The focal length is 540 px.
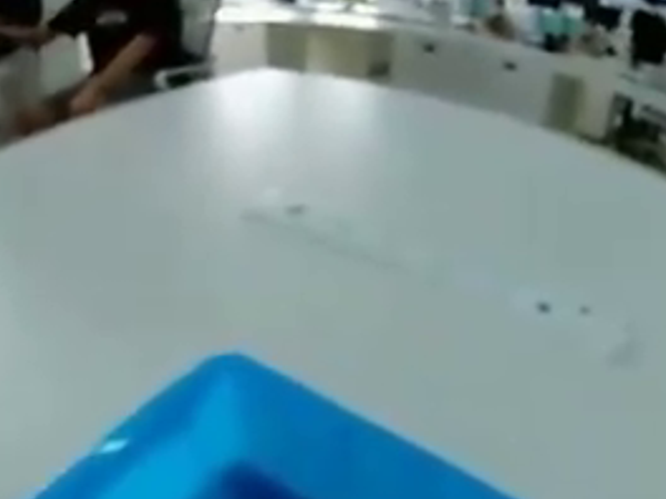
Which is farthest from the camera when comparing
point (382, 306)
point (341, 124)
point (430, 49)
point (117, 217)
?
point (430, 49)

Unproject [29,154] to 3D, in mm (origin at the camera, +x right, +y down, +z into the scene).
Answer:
(-370, -145, 598)

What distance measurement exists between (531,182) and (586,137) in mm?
3300

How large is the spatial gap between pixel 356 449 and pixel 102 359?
16.1cm

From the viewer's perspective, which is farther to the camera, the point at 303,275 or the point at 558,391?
the point at 303,275

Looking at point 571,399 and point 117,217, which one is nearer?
point 571,399

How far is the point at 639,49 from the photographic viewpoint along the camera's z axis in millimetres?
3750

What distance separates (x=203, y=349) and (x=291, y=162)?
30.0cm

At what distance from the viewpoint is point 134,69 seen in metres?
1.73

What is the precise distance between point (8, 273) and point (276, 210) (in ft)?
0.69

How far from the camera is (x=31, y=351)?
26.2 centimetres

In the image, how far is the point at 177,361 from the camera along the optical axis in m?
0.26

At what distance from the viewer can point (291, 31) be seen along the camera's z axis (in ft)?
9.26

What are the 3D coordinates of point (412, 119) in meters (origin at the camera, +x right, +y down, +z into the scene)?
(0.112, -0.187, 0.735)

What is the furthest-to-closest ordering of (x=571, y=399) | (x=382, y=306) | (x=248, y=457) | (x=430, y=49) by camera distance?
(x=430, y=49)
(x=382, y=306)
(x=571, y=399)
(x=248, y=457)

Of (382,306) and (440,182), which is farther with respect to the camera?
(440,182)

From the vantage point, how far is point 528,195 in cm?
52.2

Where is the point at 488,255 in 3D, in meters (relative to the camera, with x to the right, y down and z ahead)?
(0.116, 0.000, 0.392)

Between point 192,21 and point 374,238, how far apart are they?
72.20 inches

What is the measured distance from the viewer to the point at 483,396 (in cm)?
25.6

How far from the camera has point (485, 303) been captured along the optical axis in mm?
332

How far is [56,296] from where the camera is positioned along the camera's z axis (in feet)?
1.03

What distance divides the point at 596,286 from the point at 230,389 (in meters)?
0.31
